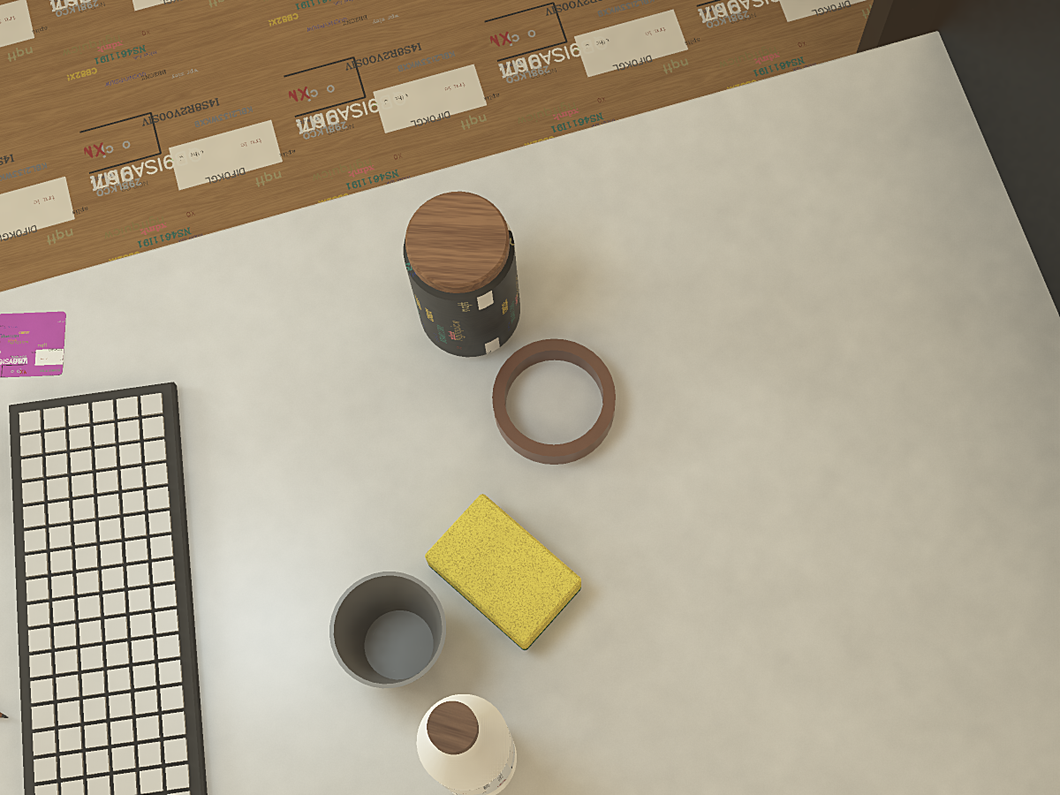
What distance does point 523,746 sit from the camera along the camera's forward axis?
1.15 m

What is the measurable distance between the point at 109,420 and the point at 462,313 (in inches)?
11.70

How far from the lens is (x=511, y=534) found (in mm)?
1161

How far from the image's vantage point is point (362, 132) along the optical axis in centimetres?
231.7

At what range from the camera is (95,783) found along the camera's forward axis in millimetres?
1131

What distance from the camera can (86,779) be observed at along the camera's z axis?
3.723ft

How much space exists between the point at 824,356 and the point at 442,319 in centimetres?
30.5

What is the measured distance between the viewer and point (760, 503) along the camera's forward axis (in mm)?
1196

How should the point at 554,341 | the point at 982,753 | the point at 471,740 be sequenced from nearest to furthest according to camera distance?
the point at 471,740
the point at 982,753
the point at 554,341

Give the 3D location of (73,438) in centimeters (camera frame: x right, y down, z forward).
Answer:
(-35.2, 3.2, 121.0)

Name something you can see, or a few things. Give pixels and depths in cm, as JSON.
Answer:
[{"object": "keyboard", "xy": [105, 596], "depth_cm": 117.2}]

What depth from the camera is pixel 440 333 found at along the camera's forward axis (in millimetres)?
1195

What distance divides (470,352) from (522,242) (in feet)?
0.36

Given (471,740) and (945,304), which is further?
(945,304)

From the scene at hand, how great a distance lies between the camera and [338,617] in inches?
43.63

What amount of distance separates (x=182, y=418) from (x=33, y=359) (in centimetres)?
13.2

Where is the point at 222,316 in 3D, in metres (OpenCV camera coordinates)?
(-0.247, -0.065, 1.255)

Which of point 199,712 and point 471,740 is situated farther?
point 199,712
